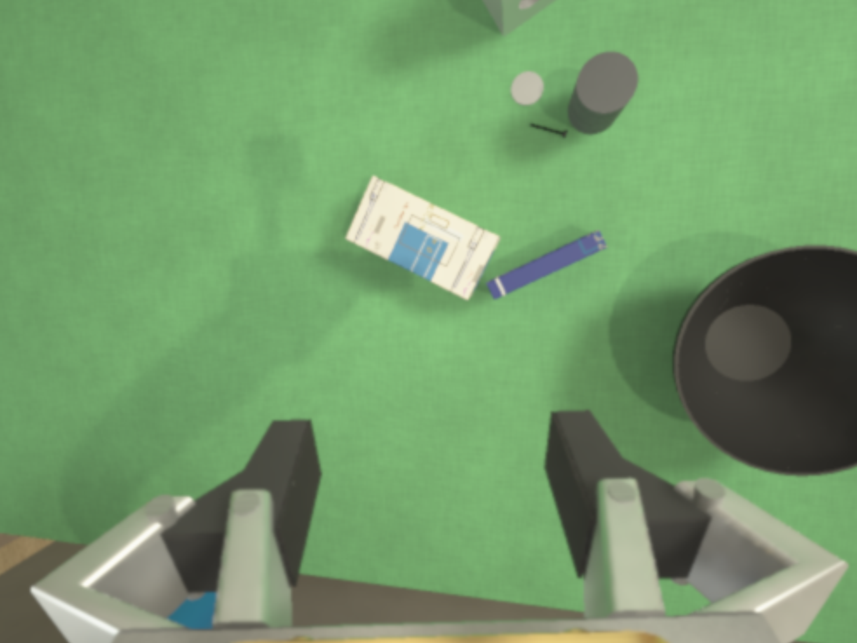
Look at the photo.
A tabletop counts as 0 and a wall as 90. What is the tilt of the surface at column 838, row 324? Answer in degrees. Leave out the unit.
53

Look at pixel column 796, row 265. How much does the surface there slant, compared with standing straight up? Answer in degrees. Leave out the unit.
29

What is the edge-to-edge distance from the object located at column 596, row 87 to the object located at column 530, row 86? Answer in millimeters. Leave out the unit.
20

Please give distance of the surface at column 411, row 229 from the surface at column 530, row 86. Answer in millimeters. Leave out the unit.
134

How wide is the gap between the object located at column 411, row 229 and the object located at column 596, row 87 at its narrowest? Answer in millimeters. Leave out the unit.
93

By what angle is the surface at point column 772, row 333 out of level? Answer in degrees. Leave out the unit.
0

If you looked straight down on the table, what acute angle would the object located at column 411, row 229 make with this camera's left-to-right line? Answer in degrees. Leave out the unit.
26

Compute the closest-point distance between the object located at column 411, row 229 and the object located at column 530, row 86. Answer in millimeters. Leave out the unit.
92

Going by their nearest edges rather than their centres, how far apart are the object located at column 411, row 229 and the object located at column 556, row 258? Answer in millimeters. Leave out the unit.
7

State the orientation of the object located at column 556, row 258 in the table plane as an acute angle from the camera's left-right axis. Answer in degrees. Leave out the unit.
26

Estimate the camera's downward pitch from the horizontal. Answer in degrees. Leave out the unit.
77

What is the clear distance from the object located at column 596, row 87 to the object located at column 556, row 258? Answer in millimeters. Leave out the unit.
69

